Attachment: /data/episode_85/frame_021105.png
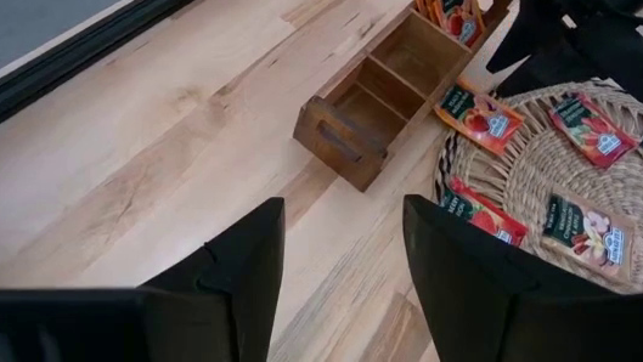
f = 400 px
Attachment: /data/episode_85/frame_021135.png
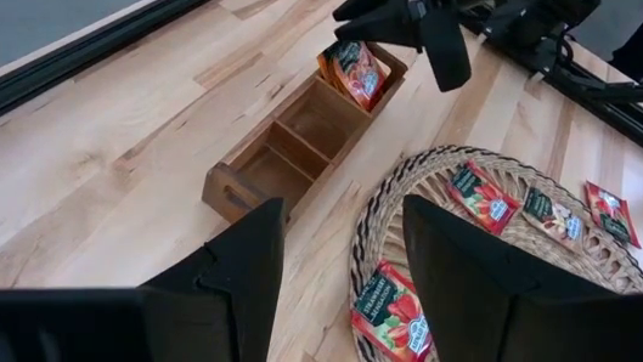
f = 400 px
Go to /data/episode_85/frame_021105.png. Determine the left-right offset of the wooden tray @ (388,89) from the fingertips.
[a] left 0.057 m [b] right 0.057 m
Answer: b
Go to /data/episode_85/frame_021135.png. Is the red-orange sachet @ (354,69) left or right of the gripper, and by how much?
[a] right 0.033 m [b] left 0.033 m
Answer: a
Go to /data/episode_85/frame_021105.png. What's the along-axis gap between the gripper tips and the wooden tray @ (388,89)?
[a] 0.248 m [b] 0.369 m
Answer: a
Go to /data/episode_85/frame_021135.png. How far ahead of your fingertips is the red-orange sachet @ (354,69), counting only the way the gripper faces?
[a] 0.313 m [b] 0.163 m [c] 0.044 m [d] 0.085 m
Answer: a
